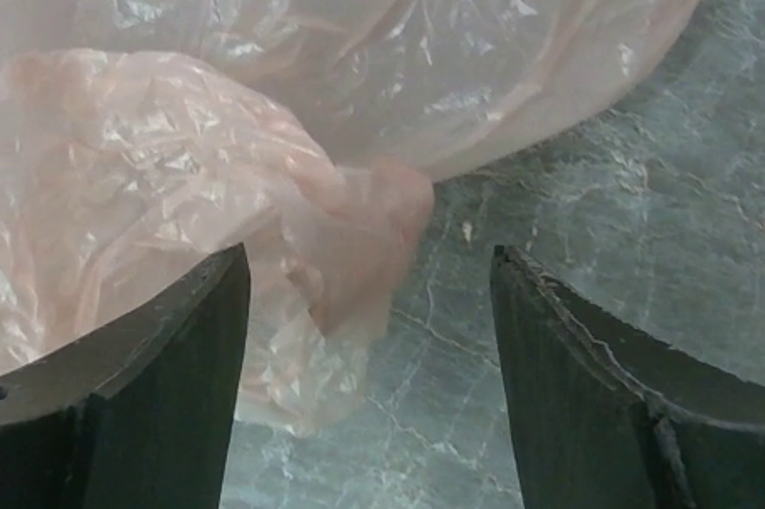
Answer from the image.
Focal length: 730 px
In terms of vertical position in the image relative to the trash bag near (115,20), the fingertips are further down.
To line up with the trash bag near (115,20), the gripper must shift left.
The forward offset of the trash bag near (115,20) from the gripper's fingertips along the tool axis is 9.9 cm.
